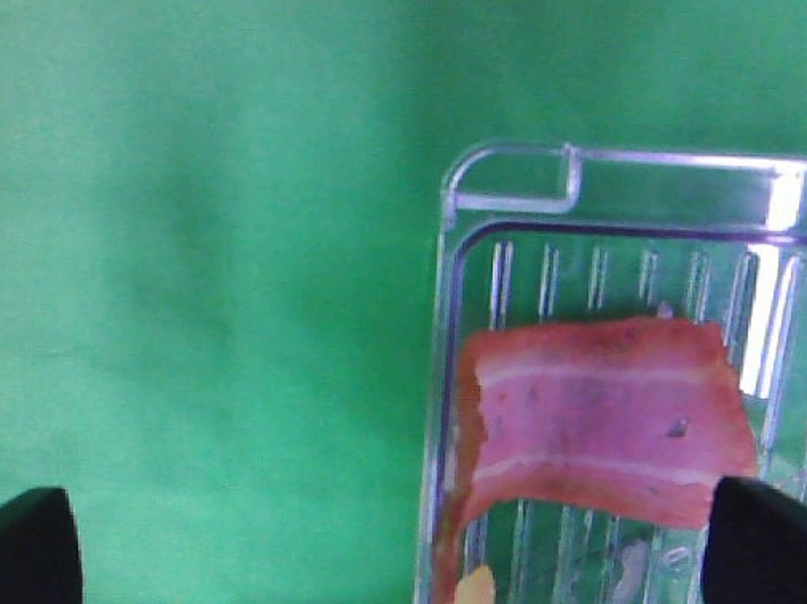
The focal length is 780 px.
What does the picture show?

A clear, ribbed plastic tray holding a reddish-pink, bacon-like strip sits on a green surface, with dark gripper tips at the lower edges.

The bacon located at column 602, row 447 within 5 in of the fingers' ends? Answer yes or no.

yes

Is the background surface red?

No, it's green.

